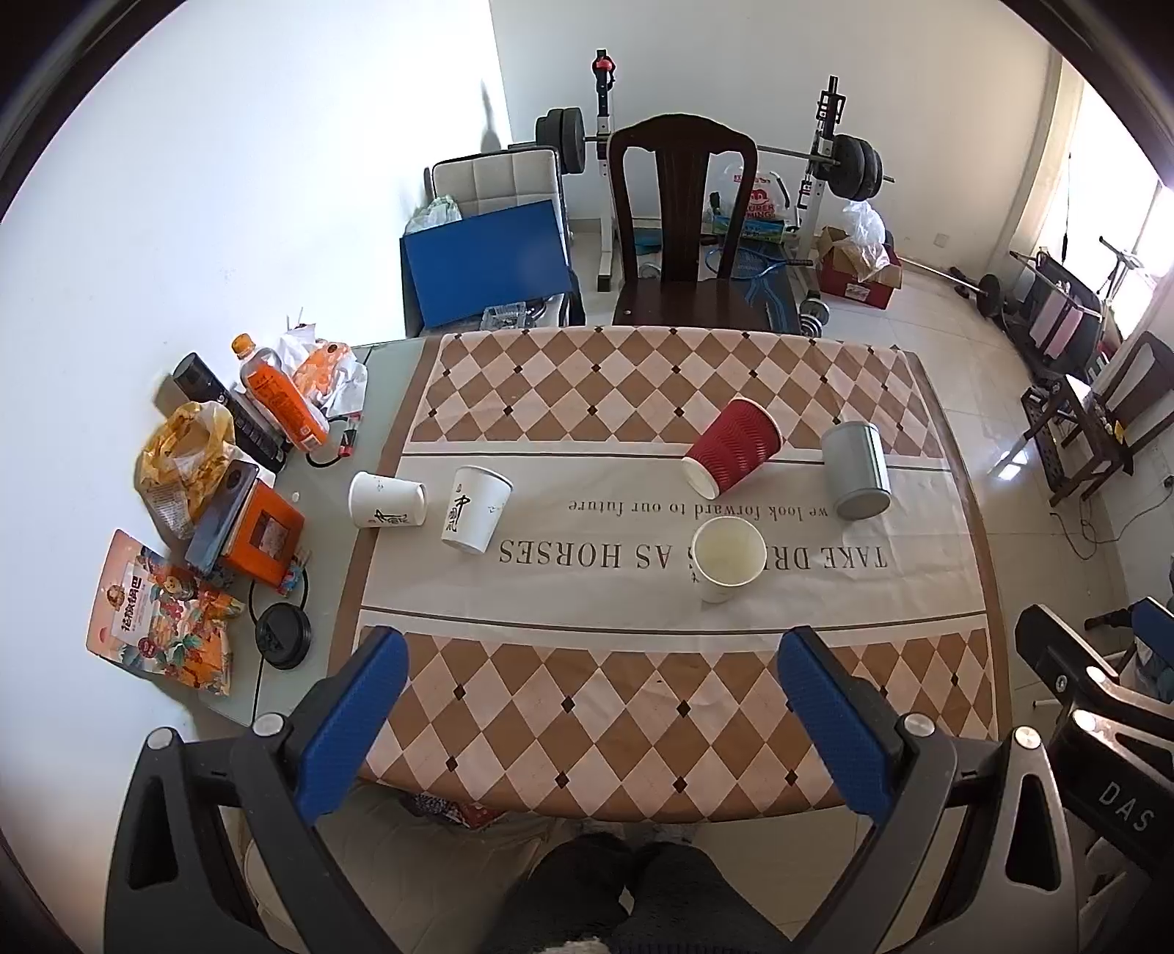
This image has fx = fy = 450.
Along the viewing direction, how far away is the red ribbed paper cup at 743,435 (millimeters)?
Its depth is about 518 mm.
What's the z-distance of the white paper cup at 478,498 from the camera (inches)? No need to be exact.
About 20 in from the camera.
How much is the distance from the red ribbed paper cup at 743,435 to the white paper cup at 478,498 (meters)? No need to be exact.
Close to 0.32 m.
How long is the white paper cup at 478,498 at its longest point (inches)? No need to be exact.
It's about 4 in long.
